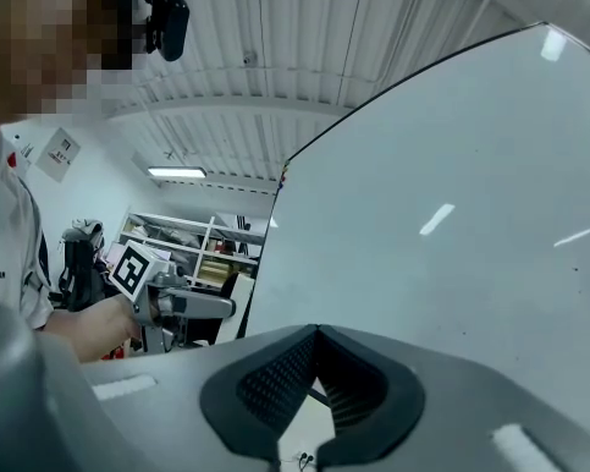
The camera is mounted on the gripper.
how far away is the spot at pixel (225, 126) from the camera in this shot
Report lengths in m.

Its depth is about 2.417 m.

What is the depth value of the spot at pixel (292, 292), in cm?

The camera is 55.8 cm from the spot at pixel (292, 292).

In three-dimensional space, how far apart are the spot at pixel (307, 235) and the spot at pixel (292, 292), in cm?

About 18.8 cm, straight-line.

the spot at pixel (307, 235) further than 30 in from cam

no

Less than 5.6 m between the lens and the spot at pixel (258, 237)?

yes

